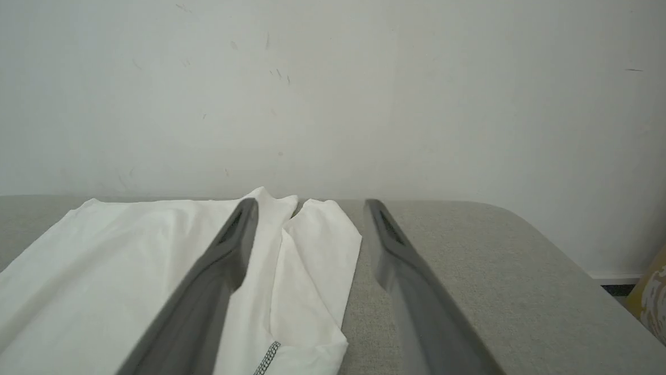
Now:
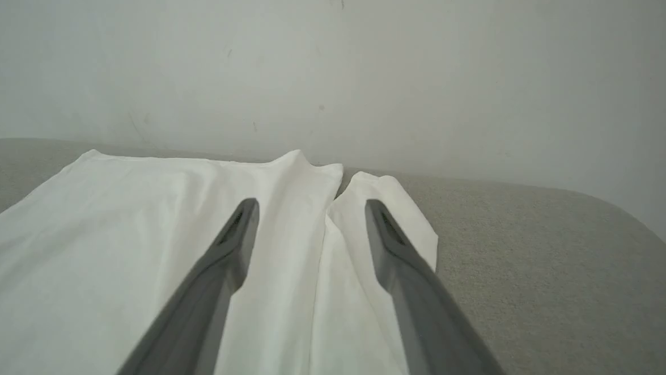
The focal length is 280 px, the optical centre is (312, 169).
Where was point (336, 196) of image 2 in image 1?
[291, 217]
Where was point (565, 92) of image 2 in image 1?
[455, 131]
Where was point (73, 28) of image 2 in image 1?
[71, 100]
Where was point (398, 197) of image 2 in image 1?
[337, 215]
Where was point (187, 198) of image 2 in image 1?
[177, 227]
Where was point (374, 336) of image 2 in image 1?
[313, 297]
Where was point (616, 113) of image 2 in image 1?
[495, 143]
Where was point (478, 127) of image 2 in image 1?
[400, 161]
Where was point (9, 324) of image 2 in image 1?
[53, 319]
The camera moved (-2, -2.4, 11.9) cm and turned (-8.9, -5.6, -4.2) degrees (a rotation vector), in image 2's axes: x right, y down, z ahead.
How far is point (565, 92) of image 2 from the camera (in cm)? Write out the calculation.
Match in image 1: (455, 131)
Lens distortion: too large to triangulate
Estimated depth ≈ 39.2 cm
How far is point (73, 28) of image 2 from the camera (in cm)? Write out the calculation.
Match in image 1: (71, 100)
Lens distortion: too large to triangulate
Estimated depth ≈ 47.4 cm
